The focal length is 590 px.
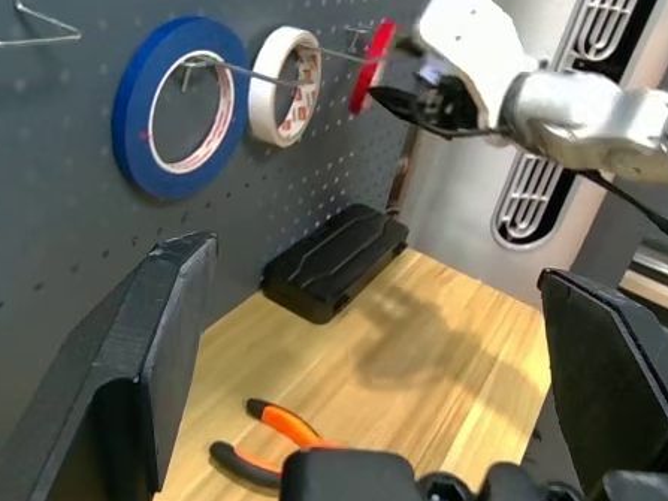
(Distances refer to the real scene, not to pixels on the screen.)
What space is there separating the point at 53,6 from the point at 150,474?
265 mm

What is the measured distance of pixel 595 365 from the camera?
10.1cm

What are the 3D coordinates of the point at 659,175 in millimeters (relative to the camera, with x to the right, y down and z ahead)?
(227, -52, 404)

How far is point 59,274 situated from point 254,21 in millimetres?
213

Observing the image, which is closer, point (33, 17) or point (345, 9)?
point (33, 17)

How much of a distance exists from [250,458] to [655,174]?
347 mm

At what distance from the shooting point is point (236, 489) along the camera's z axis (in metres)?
0.406

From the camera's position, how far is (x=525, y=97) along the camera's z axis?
43.7 centimetres

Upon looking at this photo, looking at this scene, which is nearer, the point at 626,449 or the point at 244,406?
the point at 626,449

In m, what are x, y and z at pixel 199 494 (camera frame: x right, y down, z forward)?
(-0.091, 0.164, 0.401)

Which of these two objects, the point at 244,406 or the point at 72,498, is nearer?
the point at 72,498

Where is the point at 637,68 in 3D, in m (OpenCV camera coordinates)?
(0.442, -0.266, 0.843)

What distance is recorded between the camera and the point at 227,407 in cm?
46.4

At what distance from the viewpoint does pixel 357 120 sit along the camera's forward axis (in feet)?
1.988

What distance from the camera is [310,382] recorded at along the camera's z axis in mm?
493

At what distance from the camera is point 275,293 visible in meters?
0.567

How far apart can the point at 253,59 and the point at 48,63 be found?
161 mm

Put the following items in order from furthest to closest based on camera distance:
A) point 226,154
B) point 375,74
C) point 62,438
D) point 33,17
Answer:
point 375,74 → point 226,154 → point 33,17 → point 62,438

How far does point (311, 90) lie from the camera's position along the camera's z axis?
484 mm

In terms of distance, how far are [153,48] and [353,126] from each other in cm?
29.2

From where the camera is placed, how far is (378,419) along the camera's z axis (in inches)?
18.37

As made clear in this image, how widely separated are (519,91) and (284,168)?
201 mm

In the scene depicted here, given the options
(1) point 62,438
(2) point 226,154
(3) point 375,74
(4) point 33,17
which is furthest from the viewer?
(3) point 375,74
